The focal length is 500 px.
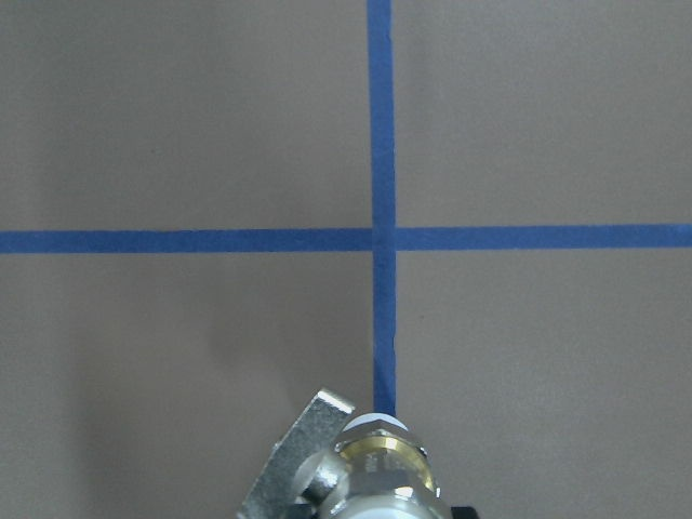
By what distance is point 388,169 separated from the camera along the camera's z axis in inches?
8.39

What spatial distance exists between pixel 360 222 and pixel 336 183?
0.77 inches

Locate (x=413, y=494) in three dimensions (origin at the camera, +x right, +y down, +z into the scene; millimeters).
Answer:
(20, 68, 147)

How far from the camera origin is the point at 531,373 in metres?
0.220

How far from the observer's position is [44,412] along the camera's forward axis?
23.3 centimetres

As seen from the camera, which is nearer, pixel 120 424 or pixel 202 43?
pixel 202 43

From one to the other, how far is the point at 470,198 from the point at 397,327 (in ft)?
0.209

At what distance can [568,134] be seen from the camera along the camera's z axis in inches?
8.17

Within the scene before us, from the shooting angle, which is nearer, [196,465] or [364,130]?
[364,130]

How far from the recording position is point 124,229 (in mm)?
221

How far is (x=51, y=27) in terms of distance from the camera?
213 mm

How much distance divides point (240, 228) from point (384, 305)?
71 mm

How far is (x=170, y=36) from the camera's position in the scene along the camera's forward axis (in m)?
0.211

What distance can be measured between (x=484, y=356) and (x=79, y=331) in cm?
18.2

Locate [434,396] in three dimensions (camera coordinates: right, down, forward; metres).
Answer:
(0.039, 0.060, 0.223)

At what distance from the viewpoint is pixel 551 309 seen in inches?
8.51

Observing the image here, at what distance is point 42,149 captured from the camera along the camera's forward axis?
0.219m

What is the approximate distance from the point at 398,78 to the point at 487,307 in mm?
104

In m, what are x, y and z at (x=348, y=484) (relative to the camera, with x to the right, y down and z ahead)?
(0.001, 0.069, 0.155)

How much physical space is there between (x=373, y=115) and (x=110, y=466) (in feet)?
0.658
